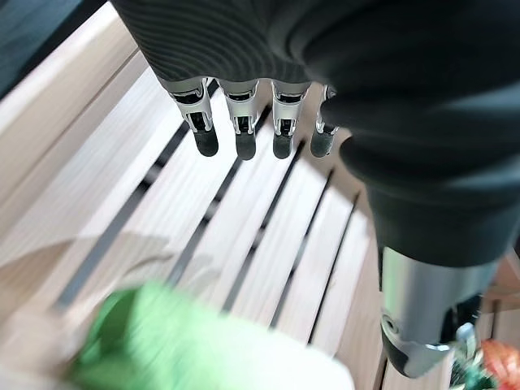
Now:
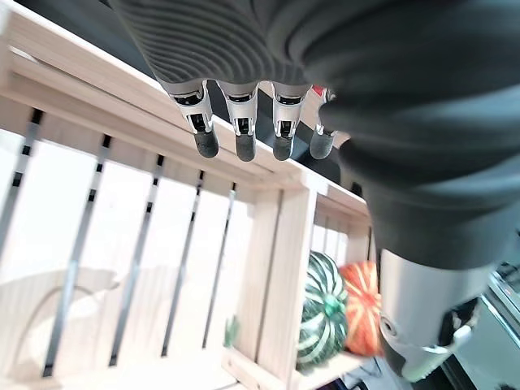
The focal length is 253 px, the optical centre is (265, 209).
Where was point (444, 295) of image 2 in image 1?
on the gripper
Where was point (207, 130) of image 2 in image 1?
on the gripper
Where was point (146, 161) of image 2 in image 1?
hidden
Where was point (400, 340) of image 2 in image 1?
on the gripper
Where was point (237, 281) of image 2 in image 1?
[335, 322]
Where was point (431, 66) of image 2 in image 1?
on the gripper
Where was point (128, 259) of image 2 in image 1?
[239, 245]
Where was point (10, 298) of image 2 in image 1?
[127, 239]
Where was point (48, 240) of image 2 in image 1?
[181, 194]
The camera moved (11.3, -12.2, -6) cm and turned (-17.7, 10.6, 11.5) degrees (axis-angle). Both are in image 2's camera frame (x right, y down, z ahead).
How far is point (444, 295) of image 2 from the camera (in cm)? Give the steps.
Same point in image 1: it moves with the camera, so can't triangulate
Depth by eye ~ 8.3 cm
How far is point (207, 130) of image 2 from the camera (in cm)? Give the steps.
Same point in image 1: it moves with the camera, so can't triangulate
Depth by eye ~ 14.4 cm
